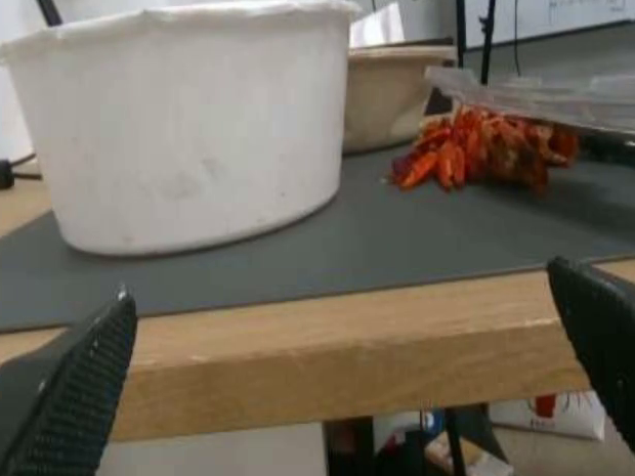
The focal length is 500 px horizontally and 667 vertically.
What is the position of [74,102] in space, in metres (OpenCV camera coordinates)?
(-0.124, -0.052, 0.249)

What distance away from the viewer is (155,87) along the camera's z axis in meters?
0.24

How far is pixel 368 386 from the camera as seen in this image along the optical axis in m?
0.16

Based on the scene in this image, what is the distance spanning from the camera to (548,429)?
1398 millimetres

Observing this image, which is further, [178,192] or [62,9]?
[62,9]

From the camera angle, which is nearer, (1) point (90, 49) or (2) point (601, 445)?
(1) point (90, 49)

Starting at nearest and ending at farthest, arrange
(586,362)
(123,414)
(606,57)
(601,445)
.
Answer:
(586,362) < (123,414) < (601,445) < (606,57)

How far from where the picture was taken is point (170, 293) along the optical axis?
0.699 feet

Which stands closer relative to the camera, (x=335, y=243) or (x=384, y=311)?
(x=384, y=311)

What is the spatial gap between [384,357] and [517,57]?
2.74 metres

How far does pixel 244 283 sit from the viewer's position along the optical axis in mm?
214

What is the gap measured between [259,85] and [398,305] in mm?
126

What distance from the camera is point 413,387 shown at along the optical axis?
0.514 ft

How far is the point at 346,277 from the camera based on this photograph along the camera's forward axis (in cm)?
20.3

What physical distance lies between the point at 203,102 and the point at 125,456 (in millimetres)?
843

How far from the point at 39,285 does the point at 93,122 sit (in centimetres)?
6.8

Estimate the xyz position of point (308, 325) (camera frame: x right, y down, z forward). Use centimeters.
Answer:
(-0.3, 2.2, 17.0)

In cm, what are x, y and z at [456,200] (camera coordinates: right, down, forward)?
(8.0, -1.7, 29.4)

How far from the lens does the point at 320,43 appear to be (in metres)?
0.28

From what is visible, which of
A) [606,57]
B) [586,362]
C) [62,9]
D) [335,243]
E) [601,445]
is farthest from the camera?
[606,57]

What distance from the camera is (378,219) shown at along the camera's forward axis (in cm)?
27.8

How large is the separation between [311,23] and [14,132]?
0.76m

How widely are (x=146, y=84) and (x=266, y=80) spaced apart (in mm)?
60
